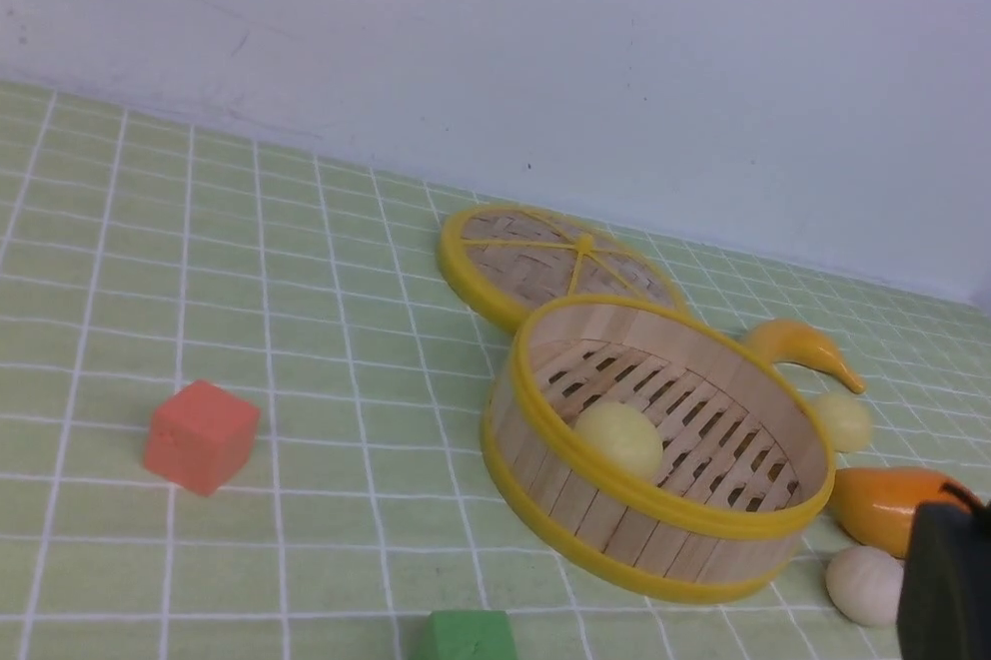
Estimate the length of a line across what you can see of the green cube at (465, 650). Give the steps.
Physical span ≈ 4.6 cm
Edges: (413, 650), (514, 650)
Span in the image = 514 − 413 = 101 px
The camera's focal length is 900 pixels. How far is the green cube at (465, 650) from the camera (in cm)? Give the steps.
Distance from the camera = focal length × physical span / span in the image = 900 × 4.6 / 101 = 41.0 cm
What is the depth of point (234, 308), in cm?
56.8
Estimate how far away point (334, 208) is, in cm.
72.4
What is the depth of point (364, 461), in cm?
50.4
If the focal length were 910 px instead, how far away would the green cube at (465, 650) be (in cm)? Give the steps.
Distance from the camera = focal length × physical span / span in the image = 910 × 4.6 / 101 = 41.4 cm
